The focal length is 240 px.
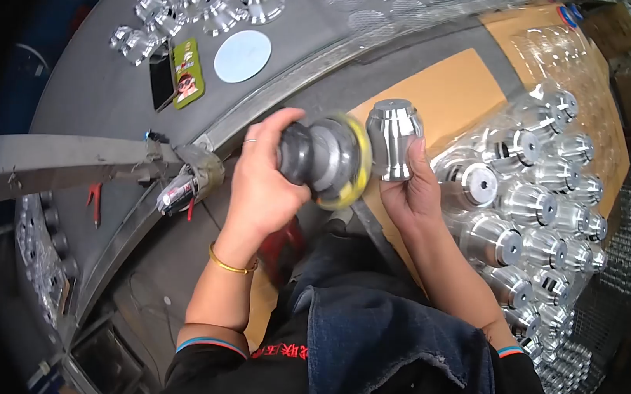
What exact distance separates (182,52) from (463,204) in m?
0.596

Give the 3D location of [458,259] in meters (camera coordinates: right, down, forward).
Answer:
(0.173, 0.077, 0.249)

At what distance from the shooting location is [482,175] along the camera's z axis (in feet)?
0.824

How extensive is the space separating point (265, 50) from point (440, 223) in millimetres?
414

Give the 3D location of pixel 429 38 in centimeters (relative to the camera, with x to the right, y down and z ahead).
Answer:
(22.2, -33.5, 37.9)

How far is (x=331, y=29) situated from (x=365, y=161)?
0.311 meters

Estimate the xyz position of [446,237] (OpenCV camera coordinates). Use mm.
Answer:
(154, 49, 253)

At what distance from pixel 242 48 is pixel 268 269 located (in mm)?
580

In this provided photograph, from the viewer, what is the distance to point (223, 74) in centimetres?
40.0

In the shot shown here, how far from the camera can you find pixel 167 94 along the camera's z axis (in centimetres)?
38.9

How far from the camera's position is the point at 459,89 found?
1.261 ft

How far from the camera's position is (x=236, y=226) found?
0.223 meters

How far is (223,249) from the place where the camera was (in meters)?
0.231

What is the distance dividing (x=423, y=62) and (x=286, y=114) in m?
0.354

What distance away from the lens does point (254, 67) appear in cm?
39.1

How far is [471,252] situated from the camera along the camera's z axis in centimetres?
31.9

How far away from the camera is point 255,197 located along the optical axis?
0.214 m
